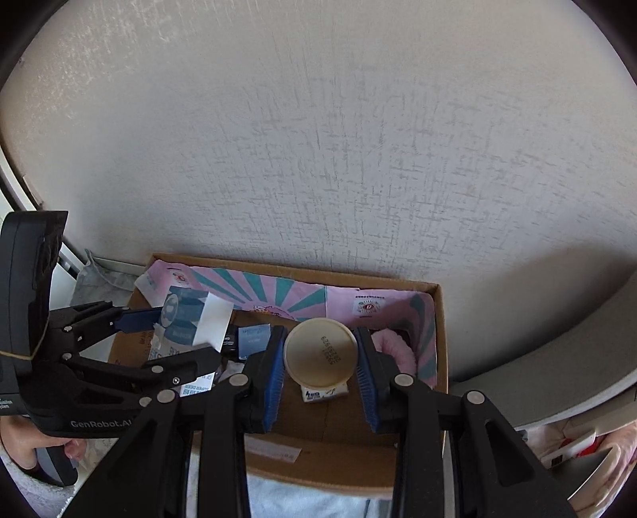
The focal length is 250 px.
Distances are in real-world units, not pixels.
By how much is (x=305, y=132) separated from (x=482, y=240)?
6.05 inches

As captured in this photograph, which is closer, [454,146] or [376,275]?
[454,146]

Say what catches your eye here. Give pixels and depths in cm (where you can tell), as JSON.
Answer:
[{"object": "textured white wall", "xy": [319, 159], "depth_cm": 14.2}, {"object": "cream round container", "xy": [321, 355]}]

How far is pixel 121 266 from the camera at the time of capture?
35.1cm

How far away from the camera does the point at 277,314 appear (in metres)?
0.289

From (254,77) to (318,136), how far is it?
52 mm

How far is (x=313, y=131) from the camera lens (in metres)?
0.126

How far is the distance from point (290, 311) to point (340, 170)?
0.172 m

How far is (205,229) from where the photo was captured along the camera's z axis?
0.225 meters

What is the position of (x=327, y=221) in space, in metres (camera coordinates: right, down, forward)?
(0.007, -0.039, 0.188)

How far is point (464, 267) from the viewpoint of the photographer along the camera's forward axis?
0.194 m

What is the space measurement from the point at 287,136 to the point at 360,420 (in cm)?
26.2

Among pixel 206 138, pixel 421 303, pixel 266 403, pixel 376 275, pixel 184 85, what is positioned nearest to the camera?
pixel 266 403

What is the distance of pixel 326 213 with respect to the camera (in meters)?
0.181

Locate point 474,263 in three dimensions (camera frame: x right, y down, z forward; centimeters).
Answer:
(13.8, -0.8, 18.6)

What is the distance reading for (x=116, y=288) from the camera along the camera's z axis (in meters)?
0.362

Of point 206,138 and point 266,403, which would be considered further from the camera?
point 206,138

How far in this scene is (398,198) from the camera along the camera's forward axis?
15.4 cm
